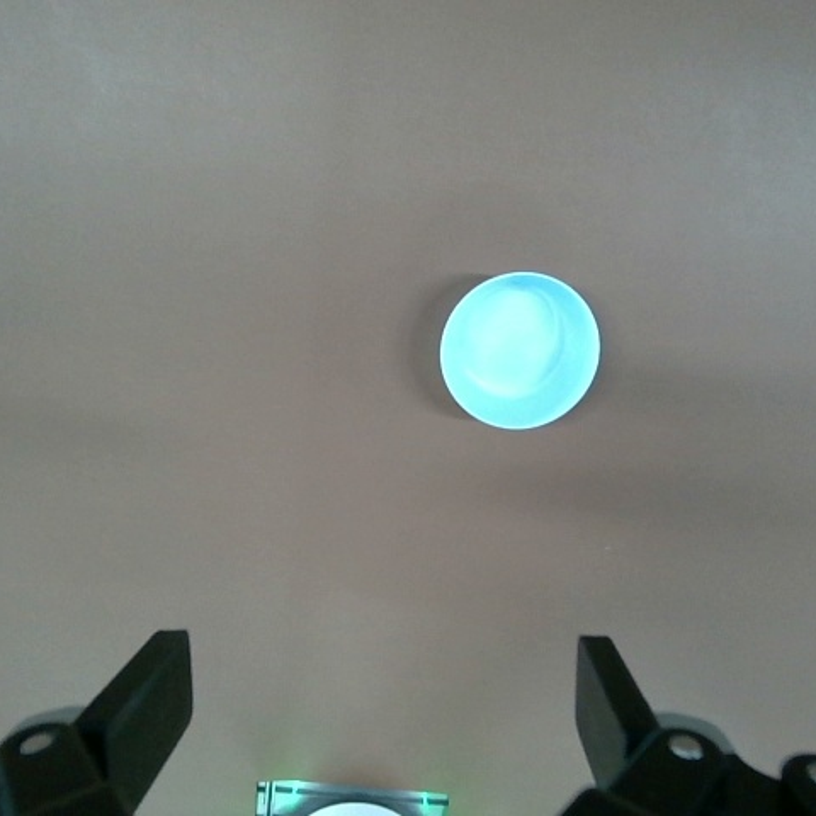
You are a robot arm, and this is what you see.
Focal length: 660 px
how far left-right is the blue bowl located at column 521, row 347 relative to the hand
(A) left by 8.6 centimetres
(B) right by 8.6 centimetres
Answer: B
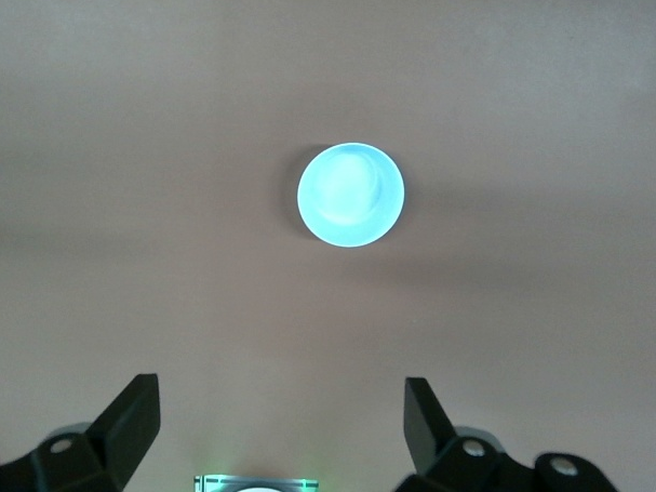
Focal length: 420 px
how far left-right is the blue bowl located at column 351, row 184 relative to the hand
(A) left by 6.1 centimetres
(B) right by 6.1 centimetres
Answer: B
